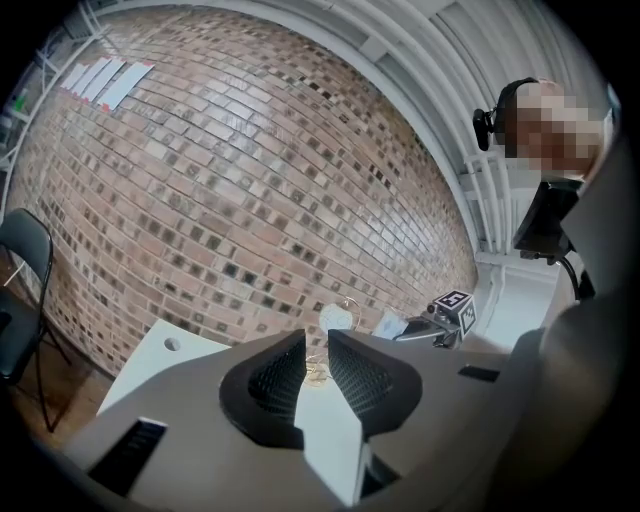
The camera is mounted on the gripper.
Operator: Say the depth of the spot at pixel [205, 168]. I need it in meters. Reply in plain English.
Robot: The distance from the camera to the spot at pixel [205, 168] comes out to 0.426 metres.
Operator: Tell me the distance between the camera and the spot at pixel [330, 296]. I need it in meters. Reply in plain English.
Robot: The distance from the camera to the spot at pixel [330, 296] is 0.699 metres.
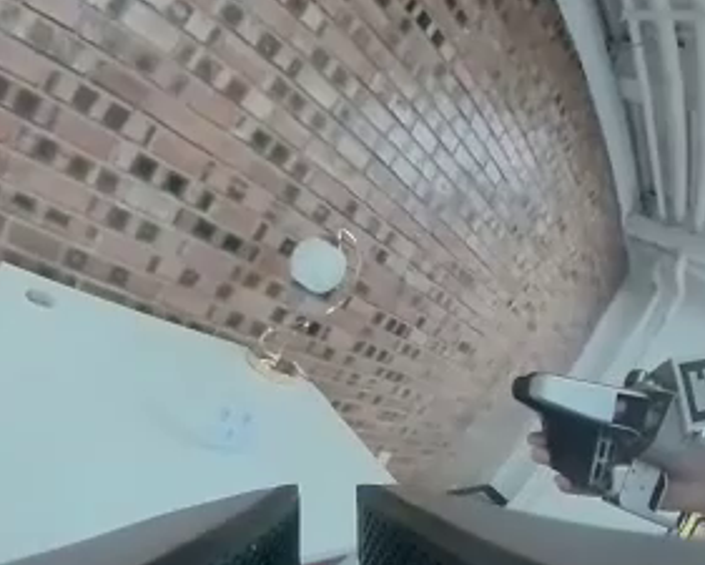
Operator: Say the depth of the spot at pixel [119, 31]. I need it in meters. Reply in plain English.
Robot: The distance from the camera to the spot at pixel [119, 31] comes out to 0.571 metres.
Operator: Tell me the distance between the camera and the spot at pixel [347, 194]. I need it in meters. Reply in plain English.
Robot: The distance from the camera to the spot at pixel [347, 194] is 1.033 metres.
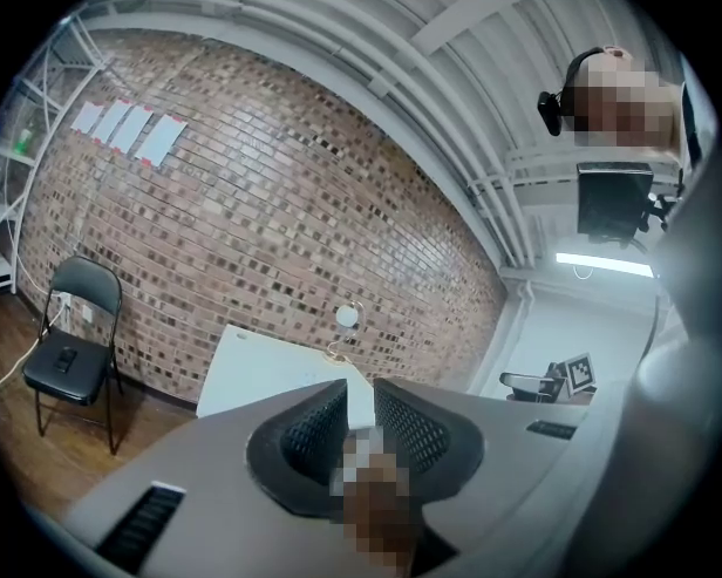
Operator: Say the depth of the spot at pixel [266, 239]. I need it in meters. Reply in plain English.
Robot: The distance from the camera to the spot at pixel [266, 239] comes out to 0.889 metres.
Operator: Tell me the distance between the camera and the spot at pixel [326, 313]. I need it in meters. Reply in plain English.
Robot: The distance from the camera to the spot at pixel [326, 313] is 1.143 metres.
